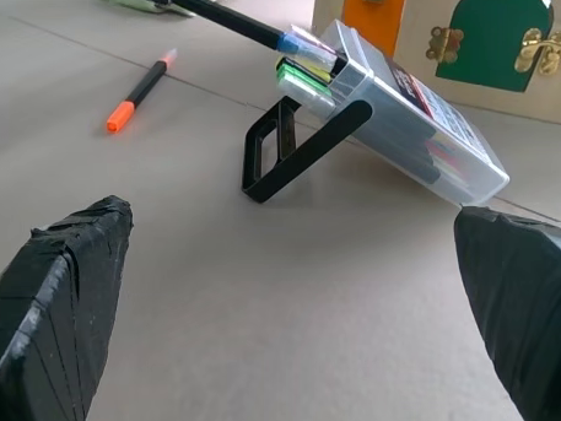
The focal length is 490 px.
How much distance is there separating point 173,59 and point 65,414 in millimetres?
432

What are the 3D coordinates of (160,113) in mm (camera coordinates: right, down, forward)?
(-97, -78, 382)

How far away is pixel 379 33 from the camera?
0.414 meters

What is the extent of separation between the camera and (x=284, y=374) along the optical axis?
0.722ft

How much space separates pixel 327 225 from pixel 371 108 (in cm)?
7.5

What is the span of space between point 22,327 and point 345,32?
275mm

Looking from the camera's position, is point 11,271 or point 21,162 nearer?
point 11,271

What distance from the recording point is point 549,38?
380 millimetres

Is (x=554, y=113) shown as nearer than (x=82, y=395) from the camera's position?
No

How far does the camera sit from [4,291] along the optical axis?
6.2 cm

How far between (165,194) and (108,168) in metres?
0.049

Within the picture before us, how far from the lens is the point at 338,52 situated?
26.2 centimetres

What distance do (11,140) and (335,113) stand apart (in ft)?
0.775

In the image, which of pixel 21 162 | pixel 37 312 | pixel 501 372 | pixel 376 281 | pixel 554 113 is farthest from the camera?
pixel 554 113

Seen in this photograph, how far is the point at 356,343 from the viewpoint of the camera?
0.236 m

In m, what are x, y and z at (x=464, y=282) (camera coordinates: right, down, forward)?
(0.037, 0.014, 0.102)

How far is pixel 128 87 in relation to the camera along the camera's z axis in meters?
0.410

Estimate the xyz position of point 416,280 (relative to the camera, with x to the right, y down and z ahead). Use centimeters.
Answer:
(7.3, 3.7, 27.0)

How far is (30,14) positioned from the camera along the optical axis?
522 mm

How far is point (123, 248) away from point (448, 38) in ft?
1.241

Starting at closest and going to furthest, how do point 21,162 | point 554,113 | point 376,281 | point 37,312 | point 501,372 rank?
point 37,312 → point 501,372 → point 376,281 → point 21,162 → point 554,113

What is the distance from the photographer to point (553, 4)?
1.200 feet

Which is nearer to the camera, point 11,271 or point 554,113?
point 11,271
